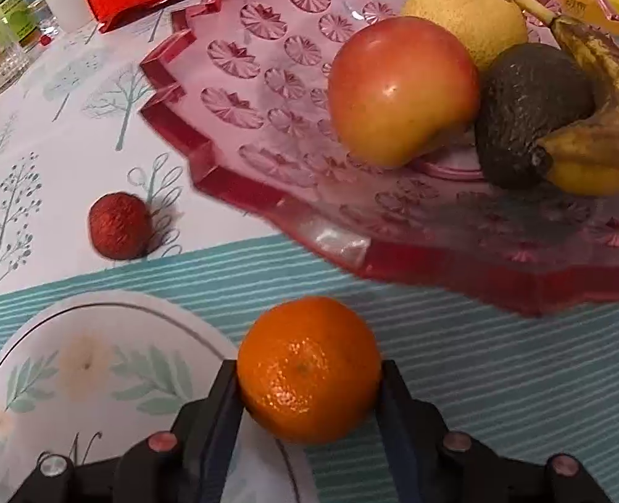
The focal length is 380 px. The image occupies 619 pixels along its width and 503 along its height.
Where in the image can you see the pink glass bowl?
[244, 92]

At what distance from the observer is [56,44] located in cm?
36.9

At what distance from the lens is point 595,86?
124 millimetres

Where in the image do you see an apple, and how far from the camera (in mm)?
(400, 91), 124 mm

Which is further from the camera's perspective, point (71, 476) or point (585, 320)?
point (585, 320)

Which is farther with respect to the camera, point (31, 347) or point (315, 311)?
point (31, 347)

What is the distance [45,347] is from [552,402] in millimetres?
231

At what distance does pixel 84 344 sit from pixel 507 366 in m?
0.18

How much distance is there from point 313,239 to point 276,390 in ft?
0.15

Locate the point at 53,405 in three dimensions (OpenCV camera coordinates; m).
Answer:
(-0.122, 0.071, 0.137)

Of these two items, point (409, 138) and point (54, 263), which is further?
point (54, 263)

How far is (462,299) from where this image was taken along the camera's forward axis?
0.462 feet

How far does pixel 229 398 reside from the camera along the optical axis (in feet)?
0.32

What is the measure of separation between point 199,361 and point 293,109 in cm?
12.2

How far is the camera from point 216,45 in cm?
16.3

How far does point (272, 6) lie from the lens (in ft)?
0.63

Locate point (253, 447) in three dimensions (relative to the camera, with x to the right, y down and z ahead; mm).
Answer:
(-20, 71, 123)

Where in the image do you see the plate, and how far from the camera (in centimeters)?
[22,371], 14.7 centimeters

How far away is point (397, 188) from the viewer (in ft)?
0.49

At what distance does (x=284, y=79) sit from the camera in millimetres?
182
